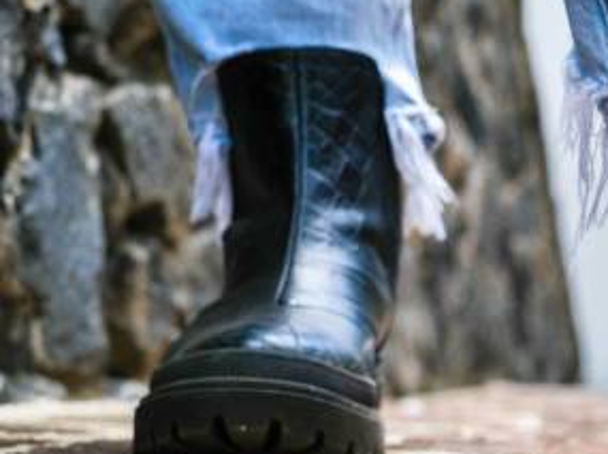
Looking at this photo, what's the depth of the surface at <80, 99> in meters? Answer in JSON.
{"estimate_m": 1.76}

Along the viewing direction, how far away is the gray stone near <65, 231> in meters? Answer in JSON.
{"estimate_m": 1.69}

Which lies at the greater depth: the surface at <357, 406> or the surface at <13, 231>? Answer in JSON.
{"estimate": "surface at <13, 231>"}

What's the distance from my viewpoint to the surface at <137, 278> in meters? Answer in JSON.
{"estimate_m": 1.85}

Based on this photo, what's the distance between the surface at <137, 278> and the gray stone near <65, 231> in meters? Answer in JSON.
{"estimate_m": 0.17}

